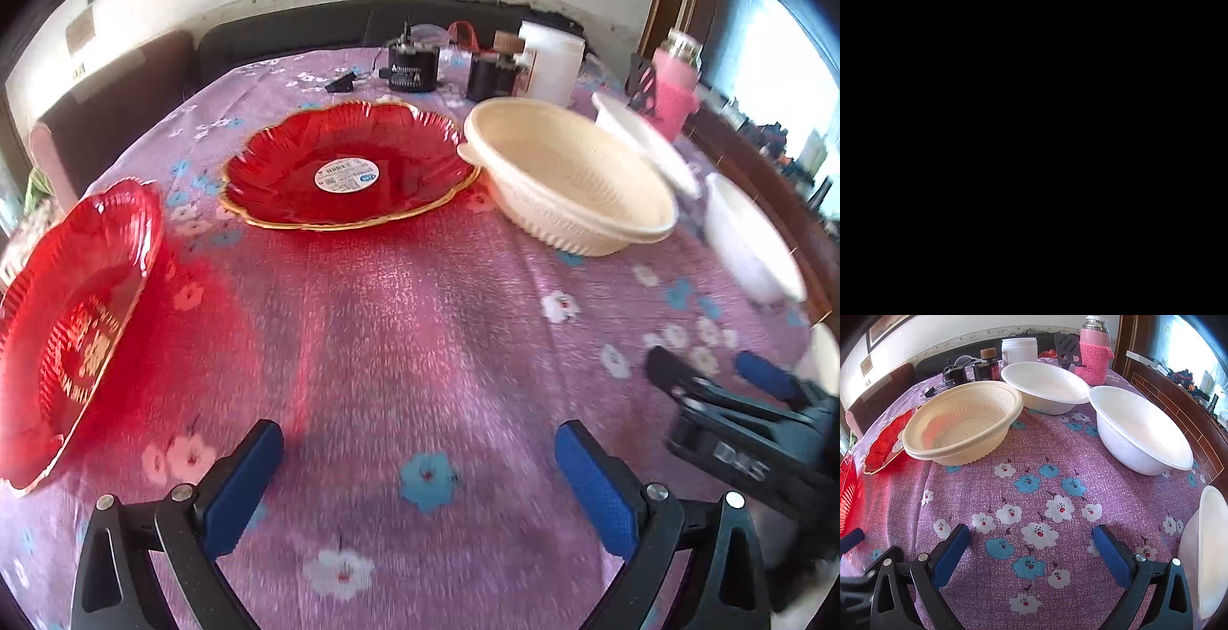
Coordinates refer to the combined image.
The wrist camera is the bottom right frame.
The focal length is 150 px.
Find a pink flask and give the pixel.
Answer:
(1094,356)

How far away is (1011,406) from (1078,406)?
5.17 inches

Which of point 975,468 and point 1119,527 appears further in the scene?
point 975,468

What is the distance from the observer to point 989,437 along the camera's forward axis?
115 mm

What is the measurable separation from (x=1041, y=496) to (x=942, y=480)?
4.08 inches

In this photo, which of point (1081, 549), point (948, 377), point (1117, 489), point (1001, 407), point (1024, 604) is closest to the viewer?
point (1024, 604)

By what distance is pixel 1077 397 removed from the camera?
0.18 m

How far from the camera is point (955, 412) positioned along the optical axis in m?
0.17

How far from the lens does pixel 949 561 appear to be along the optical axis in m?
0.07

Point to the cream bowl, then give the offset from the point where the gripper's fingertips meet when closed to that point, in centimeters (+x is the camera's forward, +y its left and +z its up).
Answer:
[961, 429], offset (4.5, 9.4, 10.7)

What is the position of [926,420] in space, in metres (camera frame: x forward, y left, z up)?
(0.150, 0.140, 0.082)

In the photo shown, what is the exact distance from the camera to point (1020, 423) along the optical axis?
0.578 feet

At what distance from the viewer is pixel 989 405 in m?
0.17

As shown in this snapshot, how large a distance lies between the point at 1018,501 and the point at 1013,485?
0.64 inches

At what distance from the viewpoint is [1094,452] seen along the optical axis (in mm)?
148

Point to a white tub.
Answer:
(1019,350)

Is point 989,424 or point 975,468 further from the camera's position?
point 989,424

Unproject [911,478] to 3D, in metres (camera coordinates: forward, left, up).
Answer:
(0.144, 0.152, 0.004)

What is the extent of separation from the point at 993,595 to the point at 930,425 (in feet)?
0.68

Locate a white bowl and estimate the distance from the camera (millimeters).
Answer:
[1046,385], 200 millimeters

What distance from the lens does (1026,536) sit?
11.1 centimetres
